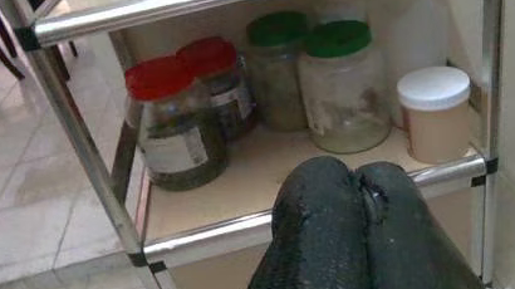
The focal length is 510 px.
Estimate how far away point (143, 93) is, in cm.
77.0
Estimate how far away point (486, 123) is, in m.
0.748
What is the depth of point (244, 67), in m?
0.916
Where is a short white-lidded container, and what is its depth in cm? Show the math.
Position in the image: (439, 112)
Endpoints: (432, 67), (436, 163)
Apparent size = sqrt((436 - 432)^2 + (163 - 67)^2) = 96 px
True size: about 14.9 cm
Depth = focal length * true size / apparent size = 510 * 14.9 / 96 = 79.2 cm
